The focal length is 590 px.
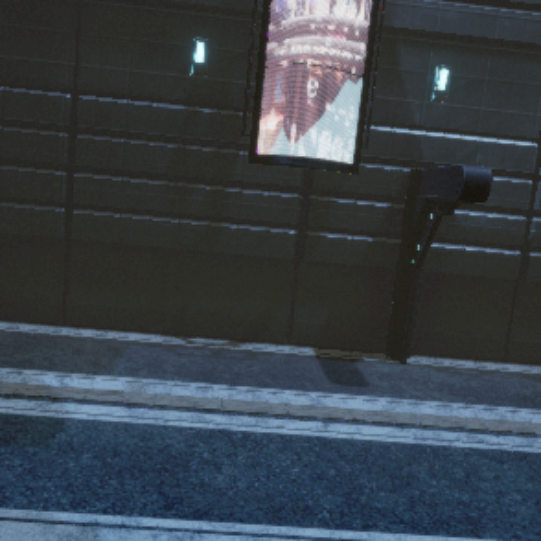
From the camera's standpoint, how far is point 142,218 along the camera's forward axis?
49.2 feet

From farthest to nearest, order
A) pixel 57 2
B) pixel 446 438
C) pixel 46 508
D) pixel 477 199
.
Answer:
1. pixel 57 2
2. pixel 477 199
3. pixel 446 438
4. pixel 46 508

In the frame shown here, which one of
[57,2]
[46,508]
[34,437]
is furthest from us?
[57,2]

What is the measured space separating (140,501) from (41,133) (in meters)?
10.3

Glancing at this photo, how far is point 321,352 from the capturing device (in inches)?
610

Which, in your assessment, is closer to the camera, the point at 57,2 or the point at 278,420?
the point at 278,420

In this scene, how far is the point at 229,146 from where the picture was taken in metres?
15.1

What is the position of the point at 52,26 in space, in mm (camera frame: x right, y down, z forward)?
(-5362, -5977, 14386)

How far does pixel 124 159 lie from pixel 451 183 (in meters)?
7.88

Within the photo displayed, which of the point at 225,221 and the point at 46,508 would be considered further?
the point at 225,221

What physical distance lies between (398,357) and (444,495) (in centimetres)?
708

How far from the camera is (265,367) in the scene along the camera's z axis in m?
13.7

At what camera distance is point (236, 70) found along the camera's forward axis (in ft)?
48.7

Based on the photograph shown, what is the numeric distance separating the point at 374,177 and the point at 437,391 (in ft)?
18.3

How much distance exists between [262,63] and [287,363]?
23.8ft

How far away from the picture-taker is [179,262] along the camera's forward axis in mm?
15413

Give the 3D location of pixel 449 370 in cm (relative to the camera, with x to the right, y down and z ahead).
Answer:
(454, 255, 1503)

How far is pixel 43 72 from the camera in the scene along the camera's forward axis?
14.5 m

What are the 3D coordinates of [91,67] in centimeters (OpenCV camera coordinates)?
(-447, -505, 1458)

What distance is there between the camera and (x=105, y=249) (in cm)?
1523

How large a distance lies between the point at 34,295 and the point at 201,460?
862cm

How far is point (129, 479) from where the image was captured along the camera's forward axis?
7.98 m

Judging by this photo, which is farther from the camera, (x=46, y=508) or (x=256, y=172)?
(x=256, y=172)
